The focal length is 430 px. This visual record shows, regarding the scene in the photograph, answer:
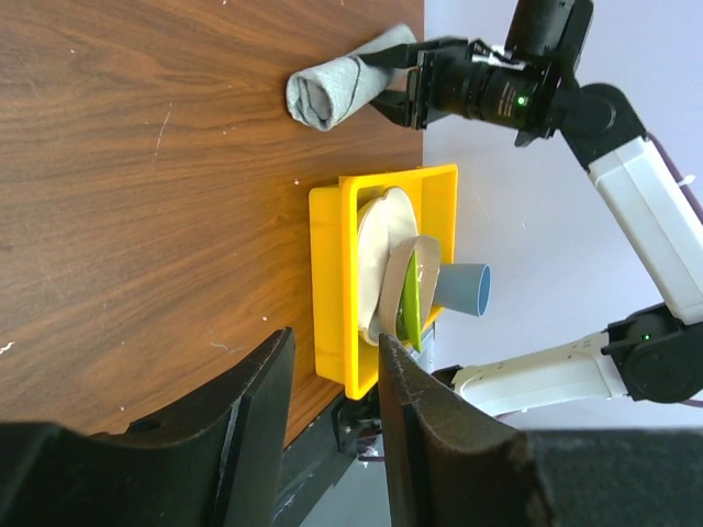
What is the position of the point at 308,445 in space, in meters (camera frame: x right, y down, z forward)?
(-0.061, 0.213, 0.510)

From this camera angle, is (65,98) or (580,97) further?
(580,97)

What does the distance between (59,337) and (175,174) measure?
0.429 feet

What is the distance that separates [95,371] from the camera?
0.27 metres

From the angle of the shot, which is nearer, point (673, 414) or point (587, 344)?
point (587, 344)

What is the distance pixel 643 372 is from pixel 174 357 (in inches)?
16.59

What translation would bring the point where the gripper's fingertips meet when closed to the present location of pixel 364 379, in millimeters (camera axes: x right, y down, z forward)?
(15, 108, 358)

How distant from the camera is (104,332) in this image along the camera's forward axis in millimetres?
275

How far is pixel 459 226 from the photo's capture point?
79.9 cm

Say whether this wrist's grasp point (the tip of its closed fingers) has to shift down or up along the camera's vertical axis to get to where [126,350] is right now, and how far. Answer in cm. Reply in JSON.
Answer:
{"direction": "down", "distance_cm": 3.3}

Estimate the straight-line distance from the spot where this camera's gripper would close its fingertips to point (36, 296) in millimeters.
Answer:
194

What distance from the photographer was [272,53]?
0.38 m

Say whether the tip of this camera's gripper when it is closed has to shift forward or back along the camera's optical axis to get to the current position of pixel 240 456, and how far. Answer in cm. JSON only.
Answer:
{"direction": "back", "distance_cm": 7.3}

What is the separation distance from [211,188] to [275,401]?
0.27m

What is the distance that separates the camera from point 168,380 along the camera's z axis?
1.063 feet

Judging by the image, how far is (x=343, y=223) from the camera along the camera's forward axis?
1.396 feet

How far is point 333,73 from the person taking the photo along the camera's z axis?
40.4cm

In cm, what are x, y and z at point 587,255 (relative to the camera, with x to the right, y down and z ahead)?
(38.3, -2.0, 71.3)

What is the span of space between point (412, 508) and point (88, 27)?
11.81 inches

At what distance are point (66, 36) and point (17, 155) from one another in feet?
0.24

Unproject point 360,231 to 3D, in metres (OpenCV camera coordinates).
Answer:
(0.002, -0.041, 0.488)

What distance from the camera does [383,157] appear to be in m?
0.61

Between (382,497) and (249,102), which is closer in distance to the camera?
(249,102)

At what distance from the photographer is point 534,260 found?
2.479 feet

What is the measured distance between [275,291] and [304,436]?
193mm

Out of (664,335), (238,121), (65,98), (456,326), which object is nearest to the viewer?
(65,98)

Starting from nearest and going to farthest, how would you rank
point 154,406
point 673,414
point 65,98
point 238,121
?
1. point 65,98
2. point 154,406
3. point 238,121
4. point 673,414
